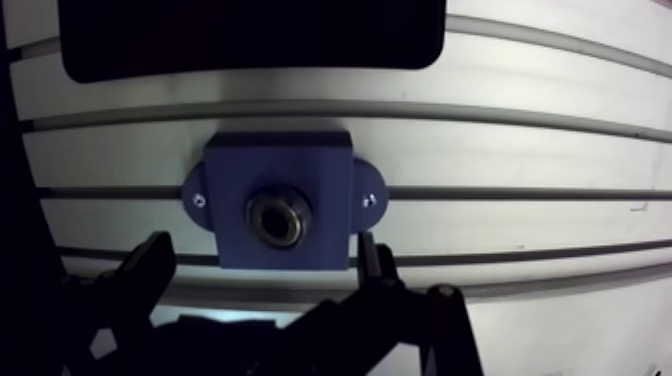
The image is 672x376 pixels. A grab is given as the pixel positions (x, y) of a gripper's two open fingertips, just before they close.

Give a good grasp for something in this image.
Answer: [[205, 200], [362, 200]]

